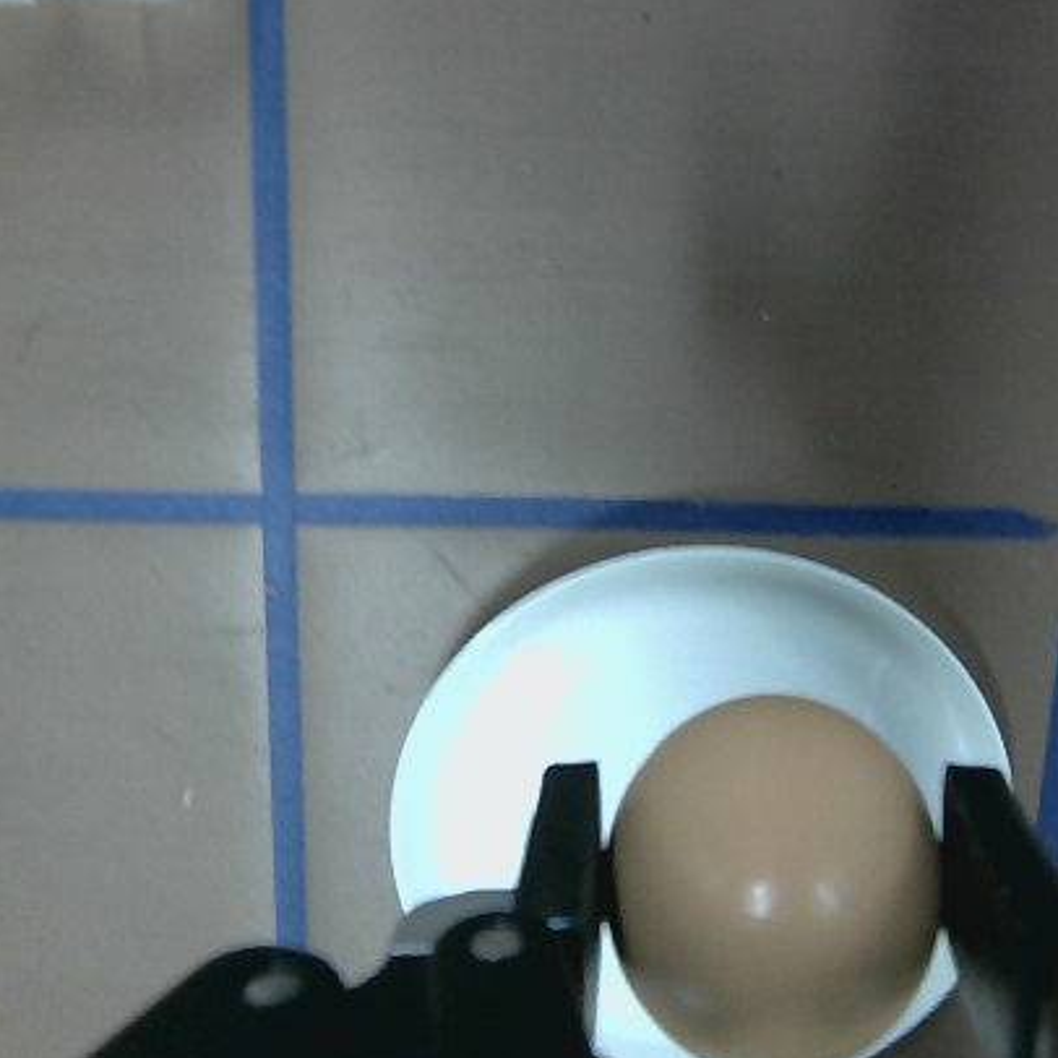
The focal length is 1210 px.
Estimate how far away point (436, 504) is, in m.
0.32
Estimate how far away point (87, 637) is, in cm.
33.1
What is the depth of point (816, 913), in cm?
13.0
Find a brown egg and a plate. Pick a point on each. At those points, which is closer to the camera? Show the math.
Brown egg: at (770, 837), depth ≈ 13.4 cm
Plate: at (598, 665), depth ≈ 32.8 cm
Comparison: 13.4 < 32.8
Answer: brown egg
